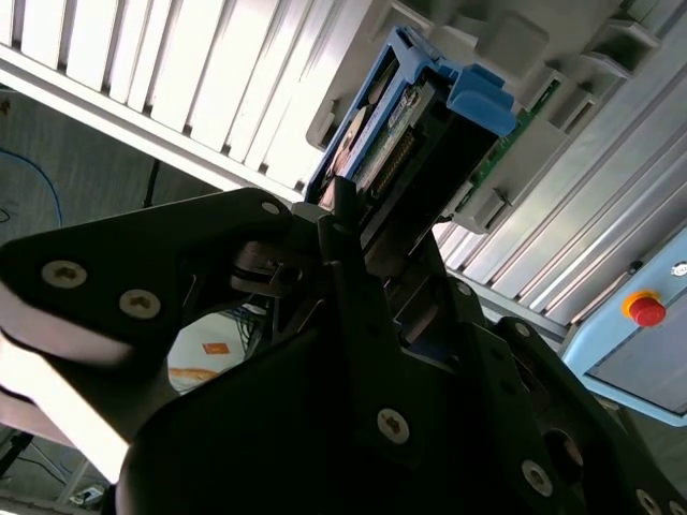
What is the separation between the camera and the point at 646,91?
1.178 feet

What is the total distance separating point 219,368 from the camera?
5.074 ft

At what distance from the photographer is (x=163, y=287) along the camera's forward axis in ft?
0.246

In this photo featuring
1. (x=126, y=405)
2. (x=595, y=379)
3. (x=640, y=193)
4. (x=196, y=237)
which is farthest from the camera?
(x=595, y=379)

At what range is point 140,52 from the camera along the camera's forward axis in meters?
0.369

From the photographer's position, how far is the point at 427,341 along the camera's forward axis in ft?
0.399

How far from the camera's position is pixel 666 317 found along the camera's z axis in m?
0.444

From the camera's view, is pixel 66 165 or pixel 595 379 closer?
pixel 595 379

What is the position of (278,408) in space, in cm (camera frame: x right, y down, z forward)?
(-1.0, 2.5, 6.8)

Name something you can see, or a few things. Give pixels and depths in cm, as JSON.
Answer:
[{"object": "red button", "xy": [646, 310], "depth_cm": 41.5}, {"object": "disk", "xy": [398, 124], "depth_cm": 14.4}]

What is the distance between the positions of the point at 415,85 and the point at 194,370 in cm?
160.1

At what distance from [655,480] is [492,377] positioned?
0.129 ft

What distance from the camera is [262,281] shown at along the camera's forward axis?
11.1 cm

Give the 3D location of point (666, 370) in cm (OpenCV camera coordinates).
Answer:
(37.6, 13.4, 48.8)

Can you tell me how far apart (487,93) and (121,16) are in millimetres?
366

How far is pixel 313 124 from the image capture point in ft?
1.268

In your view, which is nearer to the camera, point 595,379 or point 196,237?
point 196,237
